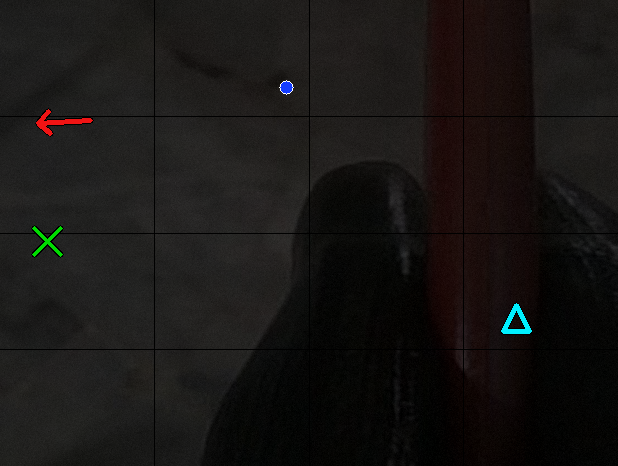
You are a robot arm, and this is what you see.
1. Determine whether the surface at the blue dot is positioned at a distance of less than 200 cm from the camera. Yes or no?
yes
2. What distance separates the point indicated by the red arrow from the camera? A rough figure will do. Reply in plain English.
97 cm, roughly.
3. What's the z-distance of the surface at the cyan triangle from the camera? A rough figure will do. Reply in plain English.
That's 7 cm.
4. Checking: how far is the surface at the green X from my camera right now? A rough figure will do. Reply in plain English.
Maybe 91 cm.
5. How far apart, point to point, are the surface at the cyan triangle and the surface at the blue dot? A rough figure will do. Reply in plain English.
Roughly 92 cm.
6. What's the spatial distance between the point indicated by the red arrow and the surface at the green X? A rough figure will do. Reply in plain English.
Estimated: 14 cm.
